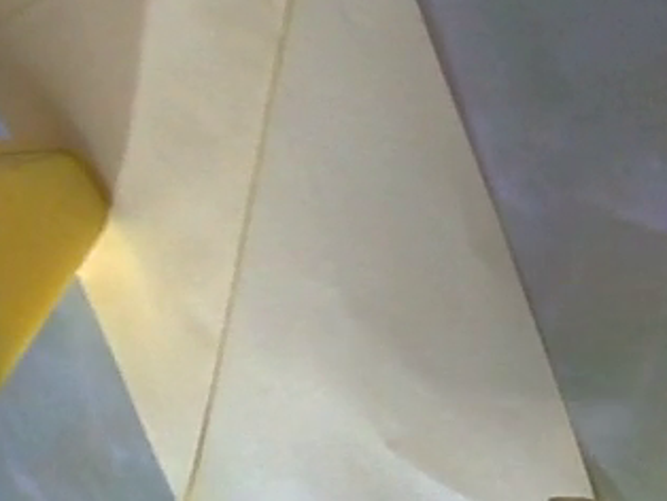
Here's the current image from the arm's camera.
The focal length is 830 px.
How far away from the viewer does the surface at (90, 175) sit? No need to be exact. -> 0.15 m
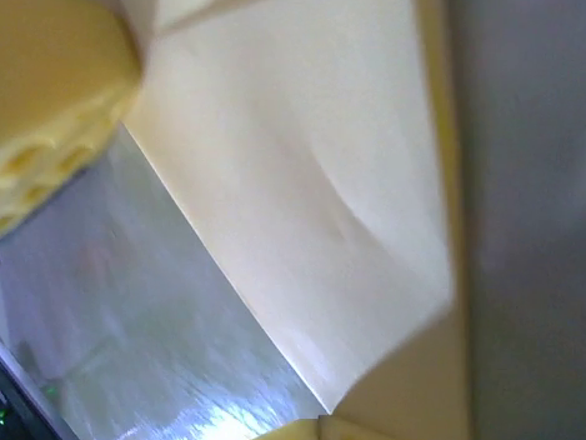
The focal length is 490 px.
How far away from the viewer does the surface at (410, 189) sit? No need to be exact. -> 0.06 m
